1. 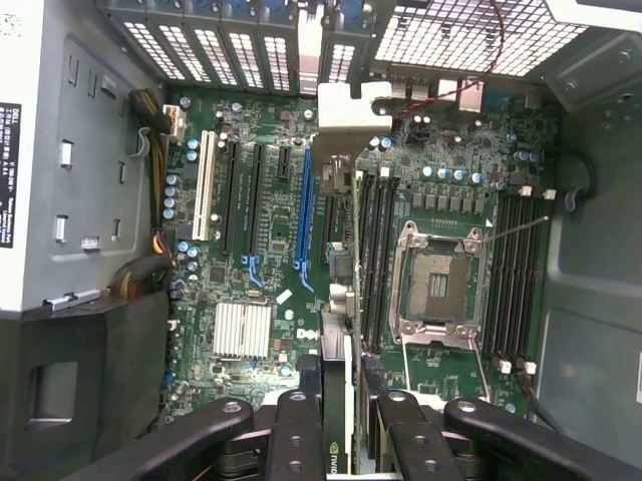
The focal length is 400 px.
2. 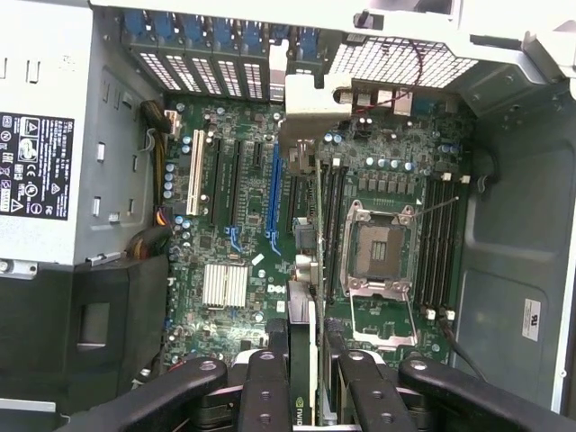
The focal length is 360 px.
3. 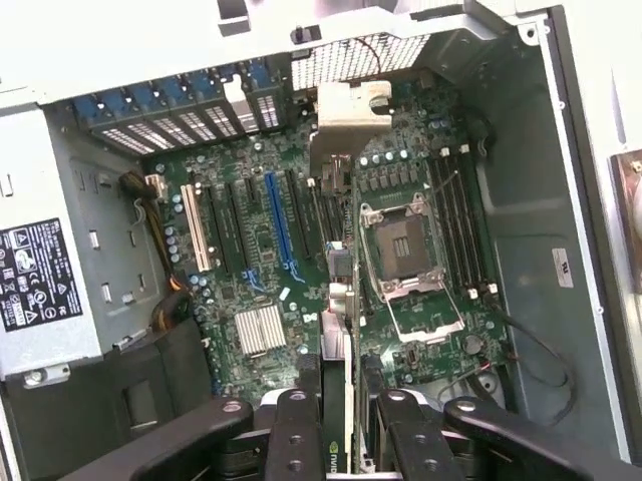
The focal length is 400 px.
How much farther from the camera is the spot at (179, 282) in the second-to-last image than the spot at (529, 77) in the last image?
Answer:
0.088 metres
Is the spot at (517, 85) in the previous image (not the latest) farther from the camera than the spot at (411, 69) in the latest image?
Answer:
No
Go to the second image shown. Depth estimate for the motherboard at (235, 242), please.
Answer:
0.369 metres
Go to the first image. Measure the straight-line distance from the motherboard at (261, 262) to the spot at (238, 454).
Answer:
0.230 metres
